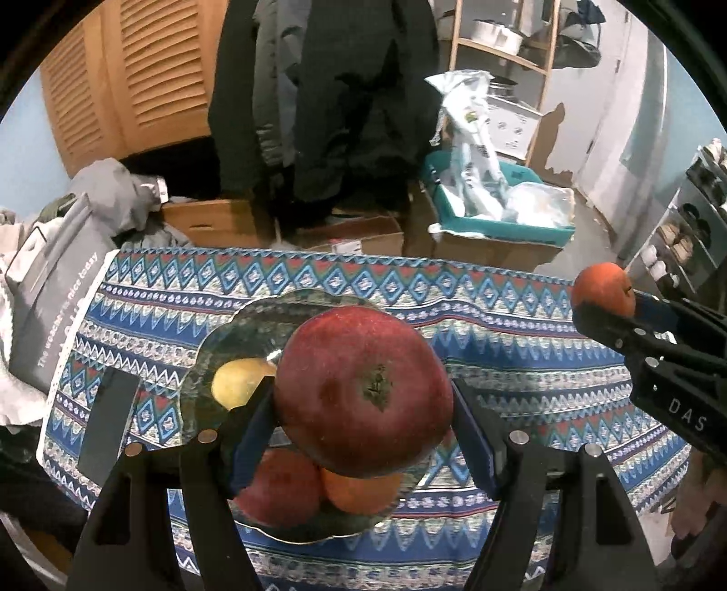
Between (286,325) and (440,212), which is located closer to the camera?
(286,325)

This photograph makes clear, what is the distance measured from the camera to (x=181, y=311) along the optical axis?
1.045ft

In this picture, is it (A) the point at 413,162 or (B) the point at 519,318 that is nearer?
(B) the point at 519,318

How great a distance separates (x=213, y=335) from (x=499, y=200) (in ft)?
1.981

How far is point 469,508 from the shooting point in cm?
18.7

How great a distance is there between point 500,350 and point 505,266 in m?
0.368

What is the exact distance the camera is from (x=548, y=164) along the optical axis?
135.8 centimetres

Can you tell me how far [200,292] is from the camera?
0.329 metres

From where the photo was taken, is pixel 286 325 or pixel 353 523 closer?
pixel 353 523

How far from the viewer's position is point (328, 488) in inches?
6.84

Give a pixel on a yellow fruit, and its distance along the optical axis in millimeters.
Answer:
(241, 380), 227 millimeters

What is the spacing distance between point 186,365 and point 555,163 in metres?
2.090

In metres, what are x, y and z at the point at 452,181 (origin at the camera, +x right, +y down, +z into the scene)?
(0.203, -0.280, 0.555)

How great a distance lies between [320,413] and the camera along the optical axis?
8.5 cm

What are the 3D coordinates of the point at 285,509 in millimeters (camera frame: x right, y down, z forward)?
(-54, 143, 153)

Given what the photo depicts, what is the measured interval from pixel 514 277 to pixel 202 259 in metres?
0.445

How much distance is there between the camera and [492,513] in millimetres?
189

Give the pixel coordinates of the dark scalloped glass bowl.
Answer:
(218, 346)

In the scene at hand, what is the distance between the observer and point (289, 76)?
0.352 meters
